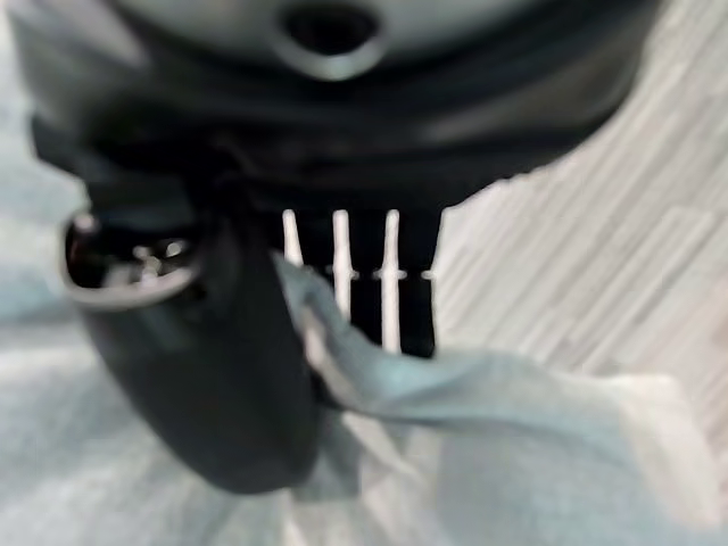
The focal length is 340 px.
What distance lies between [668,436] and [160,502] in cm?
15.7

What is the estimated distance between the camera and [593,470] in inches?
4.06

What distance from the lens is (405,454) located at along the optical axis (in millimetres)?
95

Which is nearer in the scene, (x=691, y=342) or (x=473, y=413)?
(x=473, y=413)

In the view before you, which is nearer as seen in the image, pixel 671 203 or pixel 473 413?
pixel 473 413

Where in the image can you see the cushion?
(512, 455)

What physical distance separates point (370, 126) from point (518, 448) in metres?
0.098

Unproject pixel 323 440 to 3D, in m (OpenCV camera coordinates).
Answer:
(-0.010, 0.041, 0.090)

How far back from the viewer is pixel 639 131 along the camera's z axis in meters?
0.742

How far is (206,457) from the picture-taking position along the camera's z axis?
6.8cm

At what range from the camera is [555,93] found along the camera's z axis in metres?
0.051

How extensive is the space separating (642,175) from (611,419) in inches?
32.14

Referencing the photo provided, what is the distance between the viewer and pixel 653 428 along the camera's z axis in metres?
0.118

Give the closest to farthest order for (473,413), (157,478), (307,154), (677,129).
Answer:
(307,154), (157,478), (473,413), (677,129)

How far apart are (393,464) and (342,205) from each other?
69mm

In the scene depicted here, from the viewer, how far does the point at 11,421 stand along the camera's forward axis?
7.8 centimetres

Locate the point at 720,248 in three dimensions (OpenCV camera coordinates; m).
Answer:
(0.571, -0.058, 0.543)

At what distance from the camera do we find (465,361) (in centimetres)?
10.5
